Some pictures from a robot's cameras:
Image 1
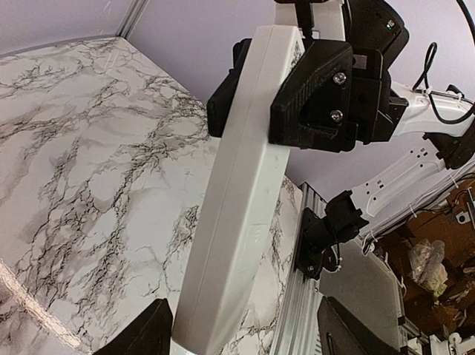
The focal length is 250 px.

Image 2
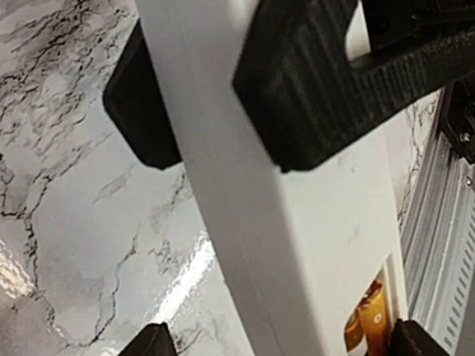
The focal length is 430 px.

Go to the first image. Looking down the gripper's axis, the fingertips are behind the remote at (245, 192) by 1.6 centimetres.
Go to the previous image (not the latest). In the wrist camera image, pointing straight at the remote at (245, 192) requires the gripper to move up.
